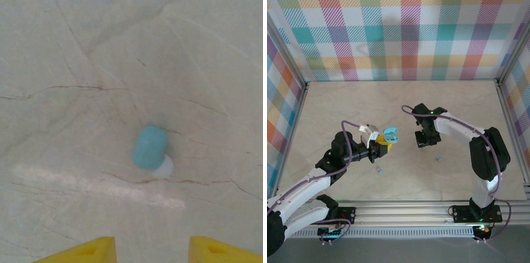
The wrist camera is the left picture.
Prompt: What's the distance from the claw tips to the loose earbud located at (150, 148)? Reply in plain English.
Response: Distance from the claw tips to the loose earbud located at (150, 148) is estimated at 49 mm.

